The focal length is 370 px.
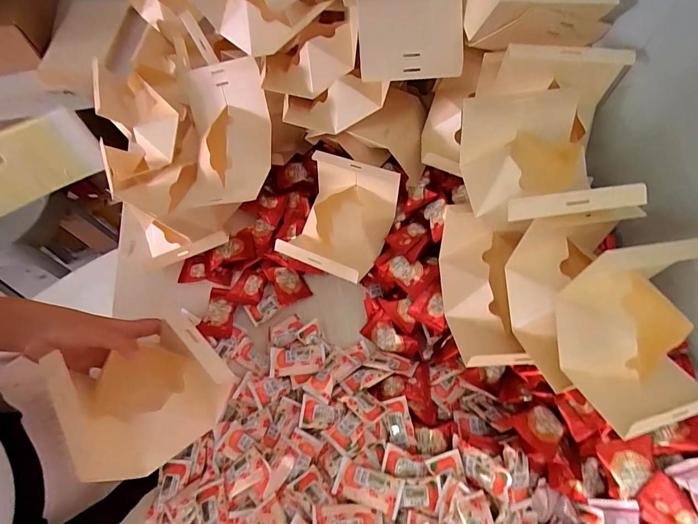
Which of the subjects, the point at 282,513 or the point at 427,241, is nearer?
the point at 282,513

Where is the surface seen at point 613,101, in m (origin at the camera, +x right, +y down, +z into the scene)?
(0.315, -0.191, 0.445)

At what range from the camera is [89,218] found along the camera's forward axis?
3.719ft

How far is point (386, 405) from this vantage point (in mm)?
479

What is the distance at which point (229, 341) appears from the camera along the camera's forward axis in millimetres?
539

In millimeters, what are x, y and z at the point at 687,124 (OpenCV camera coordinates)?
(360, -146, 398)

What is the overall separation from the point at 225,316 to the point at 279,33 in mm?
428

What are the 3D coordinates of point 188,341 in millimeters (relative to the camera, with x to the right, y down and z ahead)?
(-160, 79, 373)

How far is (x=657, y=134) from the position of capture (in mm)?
422

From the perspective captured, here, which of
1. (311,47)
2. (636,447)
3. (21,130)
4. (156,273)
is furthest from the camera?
(21,130)

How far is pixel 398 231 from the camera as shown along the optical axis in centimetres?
53.5

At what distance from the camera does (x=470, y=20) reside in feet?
1.62

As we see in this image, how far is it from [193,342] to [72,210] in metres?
1.00

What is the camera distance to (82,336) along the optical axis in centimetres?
35.6

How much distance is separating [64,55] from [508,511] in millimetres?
1104

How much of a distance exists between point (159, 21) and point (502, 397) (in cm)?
90.1

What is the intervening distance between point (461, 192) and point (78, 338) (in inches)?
19.33

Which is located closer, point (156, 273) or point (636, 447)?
point (636, 447)

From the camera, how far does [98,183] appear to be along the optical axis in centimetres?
107.6

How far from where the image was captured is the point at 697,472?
14.27 inches

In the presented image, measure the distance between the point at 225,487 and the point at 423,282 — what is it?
35.2cm

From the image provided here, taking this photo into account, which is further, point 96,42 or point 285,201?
point 96,42

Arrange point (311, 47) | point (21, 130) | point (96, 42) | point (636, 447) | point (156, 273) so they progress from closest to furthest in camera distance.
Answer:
point (636, 447) < point (311, 47) < point (156, 273) < point (21, 130) < point (96, 42)
